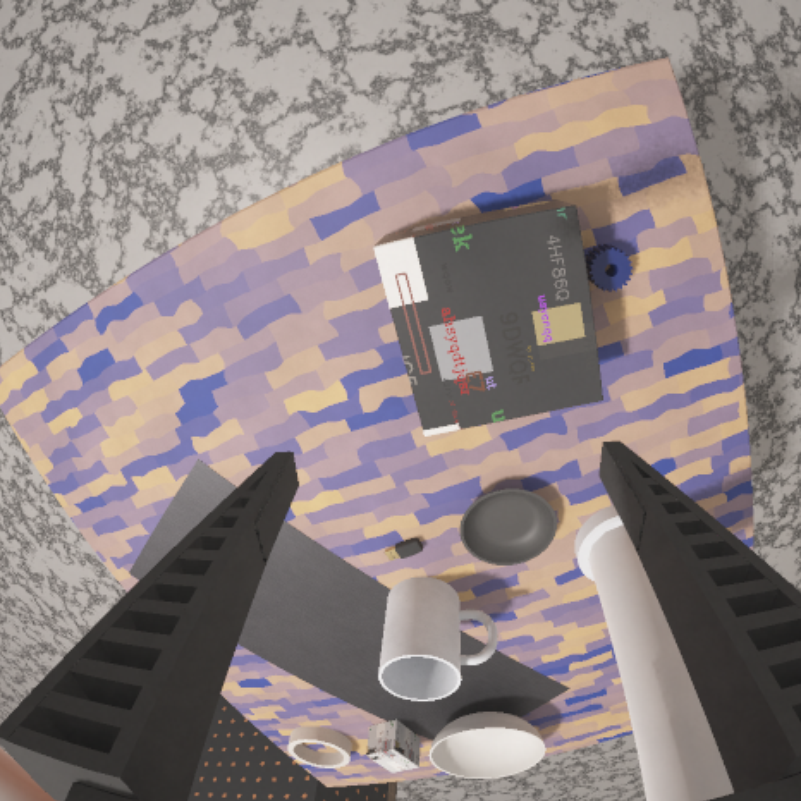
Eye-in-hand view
> Robot, is the mug under 170 mm from your finger tips? Yes or no?
No.
> How far sideways must you move the gripper to be aligned with the plug? Measure in millimetres. Answer in a sentence.
The lateral offset of the plug from the gripper fingertips is 37 mm to the left.
> Along the tool's pointing axis, how far past the tip is the box seen at 494,315? Measure in millimetres. Answer in a sentence.
Looking down the gripper's axis, the fingertips are behind the box seen at 494,315 by 202 mm.
